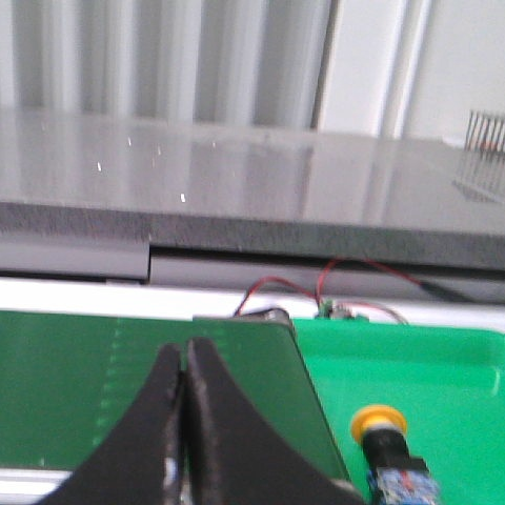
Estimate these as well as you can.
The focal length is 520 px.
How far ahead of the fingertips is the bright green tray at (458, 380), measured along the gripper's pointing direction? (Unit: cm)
29
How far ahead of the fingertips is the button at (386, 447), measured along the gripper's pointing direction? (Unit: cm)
18
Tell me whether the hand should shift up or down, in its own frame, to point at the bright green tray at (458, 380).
down
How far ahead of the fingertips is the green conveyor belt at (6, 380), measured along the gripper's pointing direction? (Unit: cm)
17
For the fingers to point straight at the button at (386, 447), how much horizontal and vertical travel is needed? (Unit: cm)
right 13 and down 18
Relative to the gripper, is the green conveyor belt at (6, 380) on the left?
yes
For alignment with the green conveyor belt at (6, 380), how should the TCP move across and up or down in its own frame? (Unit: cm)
left 11 and down 12
